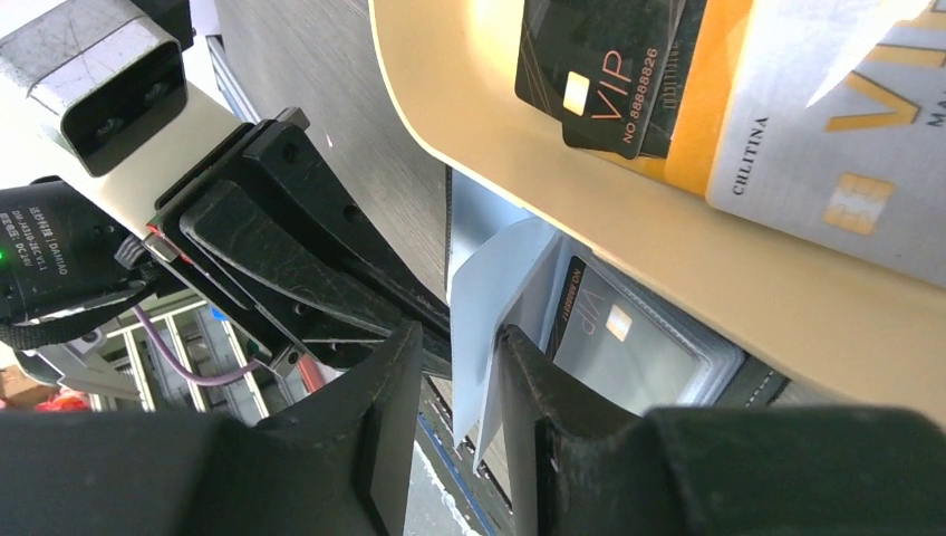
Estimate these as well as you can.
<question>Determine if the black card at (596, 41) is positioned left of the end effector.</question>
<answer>no</answer>
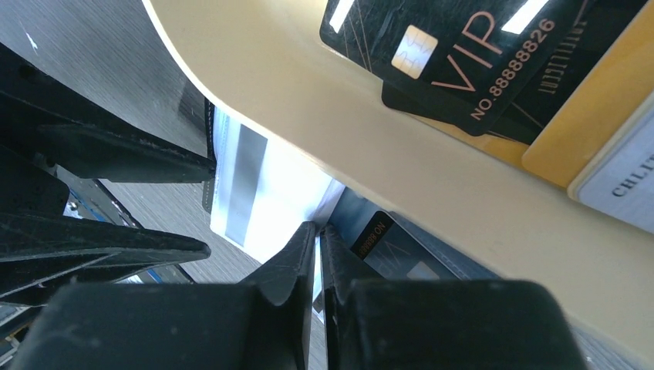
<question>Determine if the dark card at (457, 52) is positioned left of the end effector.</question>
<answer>no</answer>
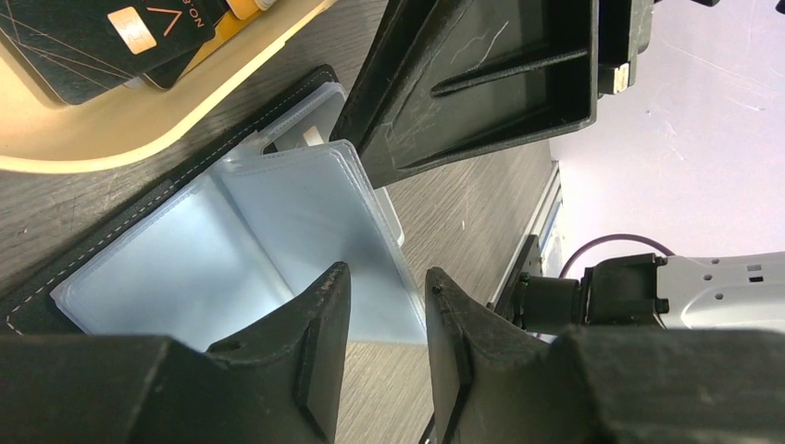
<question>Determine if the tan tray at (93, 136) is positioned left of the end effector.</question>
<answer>yes</answer>
